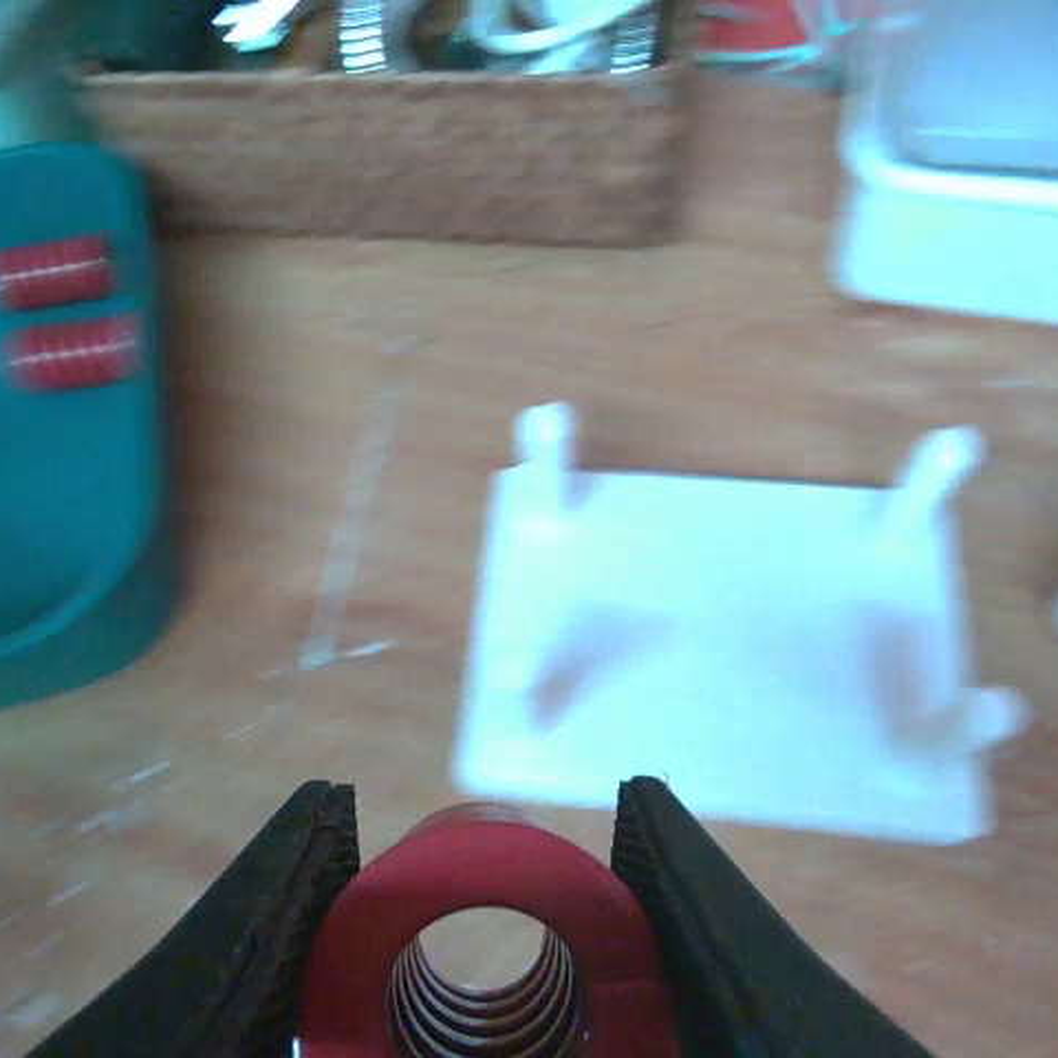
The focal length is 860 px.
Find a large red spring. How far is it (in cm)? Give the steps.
Pixel: (73, 353)
Edges: (70, 321), (77, 387)
Apparent size = √((77 − 70)² + (387 − 321)²) = 66 px
Actual size ≈ 2.8 cm
Distance = focal length × actual size ÷ apparent size = 860 × 2.8 ÷ 66 = 36.5 cm
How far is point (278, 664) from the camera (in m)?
0.31
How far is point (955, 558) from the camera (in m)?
0.31
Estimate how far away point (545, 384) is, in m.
0.37
